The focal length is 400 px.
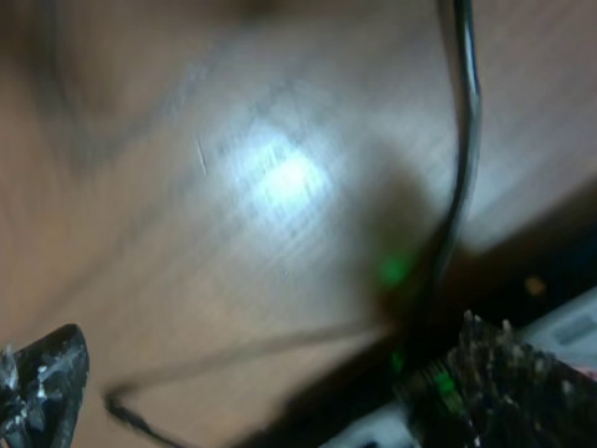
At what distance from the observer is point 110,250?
0.531 ft

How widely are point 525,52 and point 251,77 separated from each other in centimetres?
8.9

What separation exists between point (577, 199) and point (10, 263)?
0.771ft

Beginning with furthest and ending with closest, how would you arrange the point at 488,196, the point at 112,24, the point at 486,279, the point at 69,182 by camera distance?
the point at 486,279
the point at 488,196
the point at 69,182
the point at 112,24

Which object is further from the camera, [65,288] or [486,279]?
[486,279]

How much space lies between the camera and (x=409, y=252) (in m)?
0.177

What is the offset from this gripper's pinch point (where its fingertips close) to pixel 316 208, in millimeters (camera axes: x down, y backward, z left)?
(-41, -66, -15)

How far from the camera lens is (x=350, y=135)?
0.475 ft

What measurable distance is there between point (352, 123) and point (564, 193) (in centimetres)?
9.2

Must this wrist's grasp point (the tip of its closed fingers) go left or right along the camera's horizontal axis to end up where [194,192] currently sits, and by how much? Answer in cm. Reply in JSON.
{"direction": "left", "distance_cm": 3.1}

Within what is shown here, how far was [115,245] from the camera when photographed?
16.1 cm

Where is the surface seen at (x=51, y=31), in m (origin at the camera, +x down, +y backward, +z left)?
(-0.059, -0.115, 0.075)

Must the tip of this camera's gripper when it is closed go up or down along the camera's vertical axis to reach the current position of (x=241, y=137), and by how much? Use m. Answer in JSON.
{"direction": "up", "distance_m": 0.065}

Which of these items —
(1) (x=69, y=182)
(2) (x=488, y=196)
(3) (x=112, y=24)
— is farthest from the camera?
(2) (x=488, y=196)

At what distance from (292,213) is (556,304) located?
0.362ft

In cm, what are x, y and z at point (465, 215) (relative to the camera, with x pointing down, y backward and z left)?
(-0.3, -17.0, -6.7)

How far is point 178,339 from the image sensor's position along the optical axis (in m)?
0.195

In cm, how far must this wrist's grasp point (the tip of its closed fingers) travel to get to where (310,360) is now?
12.4

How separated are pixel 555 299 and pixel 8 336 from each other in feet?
0.804

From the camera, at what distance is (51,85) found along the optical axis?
12.4 centimetres

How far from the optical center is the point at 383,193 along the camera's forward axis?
160 millimetres

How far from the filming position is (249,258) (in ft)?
0.561

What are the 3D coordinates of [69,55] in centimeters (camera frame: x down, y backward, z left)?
(-5.3, -12.0, 7.2)

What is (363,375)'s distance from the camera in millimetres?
223

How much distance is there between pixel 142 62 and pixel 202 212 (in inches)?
2.28

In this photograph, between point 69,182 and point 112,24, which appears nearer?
point 112,24

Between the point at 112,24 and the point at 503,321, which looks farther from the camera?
the point at 503,321
